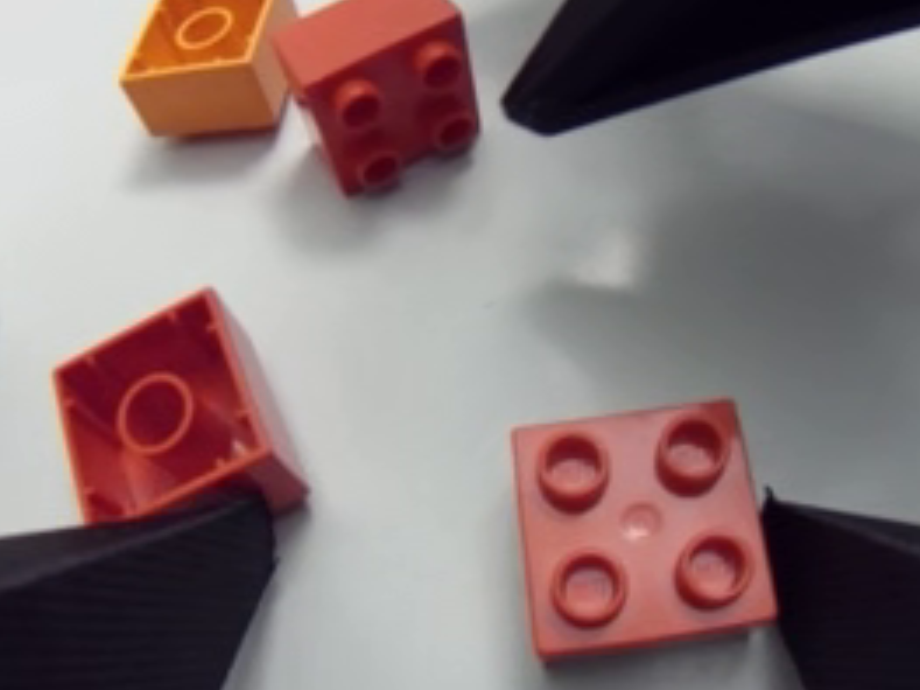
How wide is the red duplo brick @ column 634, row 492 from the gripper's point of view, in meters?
0.031
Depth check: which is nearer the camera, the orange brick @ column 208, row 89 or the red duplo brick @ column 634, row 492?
red duplo brick
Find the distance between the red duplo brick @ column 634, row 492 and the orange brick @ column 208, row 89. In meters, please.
0.115
